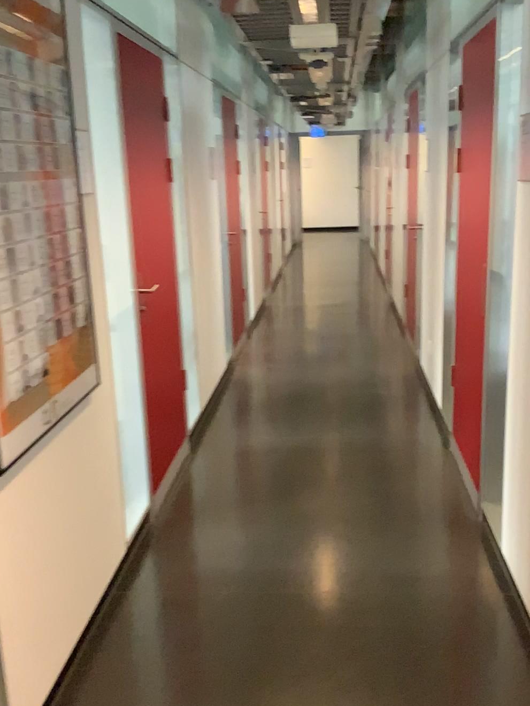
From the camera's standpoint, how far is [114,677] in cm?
270

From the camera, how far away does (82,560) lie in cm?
285

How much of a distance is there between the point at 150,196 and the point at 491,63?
1.67 metres

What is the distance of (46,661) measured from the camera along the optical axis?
2499 millimetres

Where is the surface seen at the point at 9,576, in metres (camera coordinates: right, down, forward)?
(-0.67, 0.59, 2.24)

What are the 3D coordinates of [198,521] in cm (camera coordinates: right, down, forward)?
(-31, 78, 395)

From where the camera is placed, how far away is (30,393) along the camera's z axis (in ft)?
7.75

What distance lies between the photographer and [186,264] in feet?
16.0

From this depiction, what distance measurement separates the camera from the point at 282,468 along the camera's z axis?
461cm

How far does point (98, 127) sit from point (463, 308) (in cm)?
191

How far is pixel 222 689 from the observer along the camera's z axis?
263cm

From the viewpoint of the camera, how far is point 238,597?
3214 mm

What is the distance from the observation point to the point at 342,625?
117 inches

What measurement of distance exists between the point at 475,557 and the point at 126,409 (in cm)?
154

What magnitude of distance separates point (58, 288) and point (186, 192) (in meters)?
2.46

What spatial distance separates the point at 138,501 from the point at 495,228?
193 cm

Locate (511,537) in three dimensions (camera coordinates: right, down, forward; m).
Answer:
(0.93, 0.69, 3.17)
